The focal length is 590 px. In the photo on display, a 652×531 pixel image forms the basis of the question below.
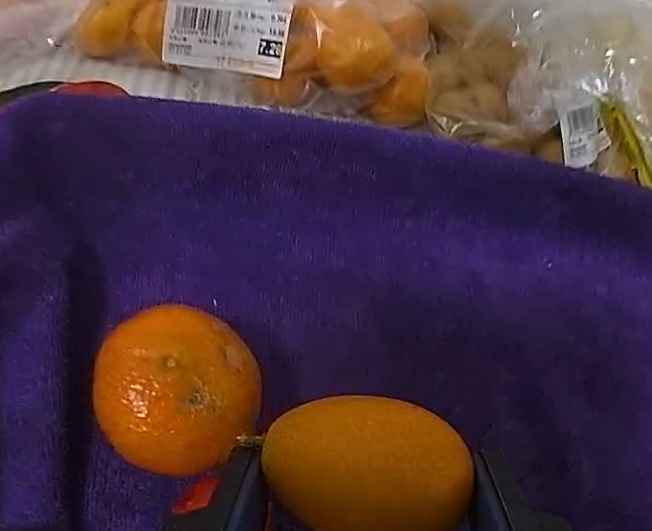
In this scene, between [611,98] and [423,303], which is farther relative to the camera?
[611,98]

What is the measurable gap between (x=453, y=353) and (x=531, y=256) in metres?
0.064

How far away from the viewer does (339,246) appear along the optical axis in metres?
0.204

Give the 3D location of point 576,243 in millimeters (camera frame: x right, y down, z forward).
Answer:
(104, -10, 231)

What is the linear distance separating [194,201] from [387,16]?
4.75 inches

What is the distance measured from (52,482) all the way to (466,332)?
0.456 feet

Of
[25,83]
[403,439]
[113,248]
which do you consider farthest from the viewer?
[25,83]

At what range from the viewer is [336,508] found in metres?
0.103

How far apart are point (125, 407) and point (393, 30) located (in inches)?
7.57

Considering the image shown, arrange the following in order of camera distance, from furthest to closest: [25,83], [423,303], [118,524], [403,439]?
[25,83]
[423,303]
[118,524]
[403,439]

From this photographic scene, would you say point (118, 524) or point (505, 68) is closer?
point (118, 524)

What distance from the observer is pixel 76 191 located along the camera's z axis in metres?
0.174

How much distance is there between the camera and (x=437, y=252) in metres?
0.215

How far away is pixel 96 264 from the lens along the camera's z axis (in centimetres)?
17.3

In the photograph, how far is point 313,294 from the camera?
19.1 centimetres

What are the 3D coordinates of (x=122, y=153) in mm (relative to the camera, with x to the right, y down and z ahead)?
(-65, -36, 179)

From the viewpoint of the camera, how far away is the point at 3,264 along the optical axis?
0.451 feet

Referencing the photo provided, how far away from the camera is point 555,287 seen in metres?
0.223

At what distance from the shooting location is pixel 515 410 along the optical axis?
0.183 m

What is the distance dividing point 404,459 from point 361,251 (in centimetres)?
11.0

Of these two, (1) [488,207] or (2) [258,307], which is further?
(1) [488,207]

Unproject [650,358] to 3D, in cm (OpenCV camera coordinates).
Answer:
(13.2, 3.7, 21.3)

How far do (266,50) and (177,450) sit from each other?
0.172 metres
